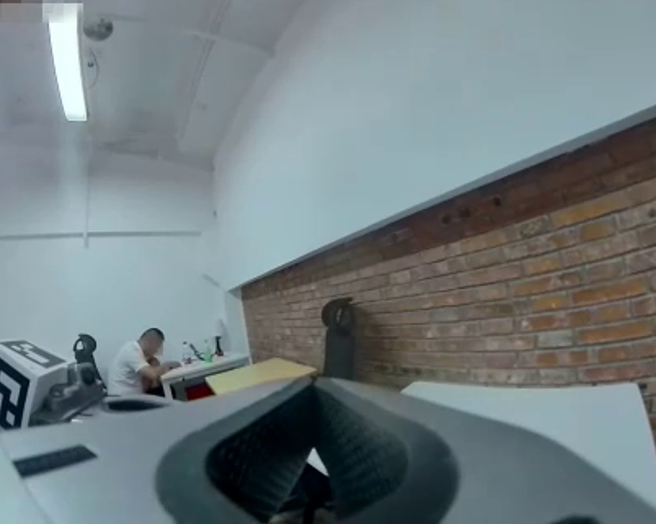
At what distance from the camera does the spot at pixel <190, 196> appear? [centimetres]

247.2 cm.

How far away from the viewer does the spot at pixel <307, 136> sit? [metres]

1.239 m.

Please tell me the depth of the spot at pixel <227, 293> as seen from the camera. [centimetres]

241.2 cm.

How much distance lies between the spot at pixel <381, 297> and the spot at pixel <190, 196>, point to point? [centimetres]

239.7 cm.

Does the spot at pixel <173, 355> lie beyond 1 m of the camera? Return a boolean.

True

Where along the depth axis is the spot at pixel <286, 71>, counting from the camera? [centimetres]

138.1 cm.

